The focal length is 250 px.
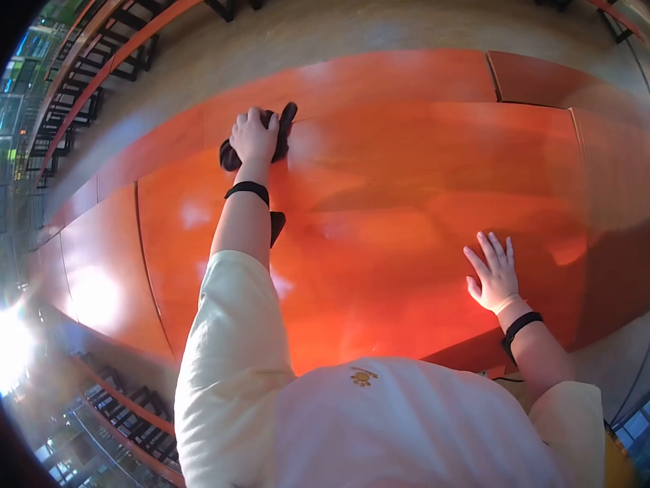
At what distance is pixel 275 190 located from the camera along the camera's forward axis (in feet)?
1.612

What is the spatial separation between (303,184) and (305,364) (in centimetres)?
39.6

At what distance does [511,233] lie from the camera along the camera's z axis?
392 mm

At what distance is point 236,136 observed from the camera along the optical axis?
0.442 m

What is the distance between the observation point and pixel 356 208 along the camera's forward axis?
1.492 ft

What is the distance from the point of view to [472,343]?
0.527m

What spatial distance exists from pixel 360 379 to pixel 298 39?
1532 millimetres

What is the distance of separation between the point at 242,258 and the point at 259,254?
4.7 cm

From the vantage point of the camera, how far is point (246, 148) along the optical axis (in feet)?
1.407

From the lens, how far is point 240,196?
0.366m

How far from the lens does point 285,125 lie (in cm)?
46.0

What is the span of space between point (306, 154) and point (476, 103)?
406 mm

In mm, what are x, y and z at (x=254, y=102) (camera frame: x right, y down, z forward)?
(-283, -536, 828)

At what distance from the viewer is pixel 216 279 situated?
27.7 cm

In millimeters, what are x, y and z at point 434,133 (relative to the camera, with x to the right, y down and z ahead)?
(210, -216, 421)

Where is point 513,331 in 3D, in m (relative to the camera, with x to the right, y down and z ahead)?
(0.324, 0.158, 0.326)
